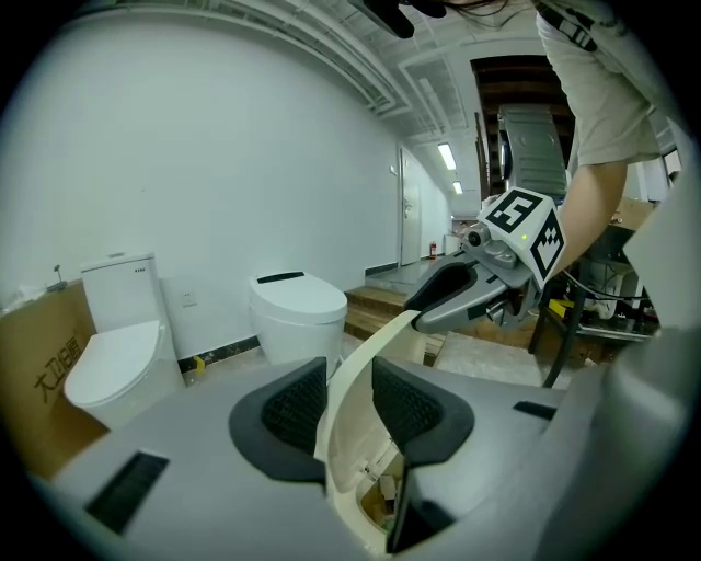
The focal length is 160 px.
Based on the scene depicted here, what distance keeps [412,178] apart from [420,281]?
10.830 feet

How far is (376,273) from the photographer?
7.131 feet

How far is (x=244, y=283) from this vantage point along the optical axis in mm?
1016

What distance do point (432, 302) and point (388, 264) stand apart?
2252 mm

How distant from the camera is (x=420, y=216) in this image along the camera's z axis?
3117 millimetres

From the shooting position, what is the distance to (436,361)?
36.86 inches

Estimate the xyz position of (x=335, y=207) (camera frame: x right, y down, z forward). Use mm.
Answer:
(-118, -683, 1523)

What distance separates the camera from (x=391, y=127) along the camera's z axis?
2097mm

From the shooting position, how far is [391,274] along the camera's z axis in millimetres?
2158

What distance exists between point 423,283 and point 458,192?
5914mm

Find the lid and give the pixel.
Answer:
(368, 351)

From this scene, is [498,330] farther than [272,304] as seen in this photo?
Yes

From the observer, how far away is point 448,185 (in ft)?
14.933

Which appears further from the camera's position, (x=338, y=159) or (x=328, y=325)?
(x=338, y=159)

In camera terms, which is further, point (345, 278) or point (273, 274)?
point (345, 278)

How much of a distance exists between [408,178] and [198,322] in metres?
3.340

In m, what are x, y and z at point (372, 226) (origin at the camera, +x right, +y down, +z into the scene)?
(0.312, -0.651, 2.003)

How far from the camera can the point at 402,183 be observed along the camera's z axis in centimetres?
243.5
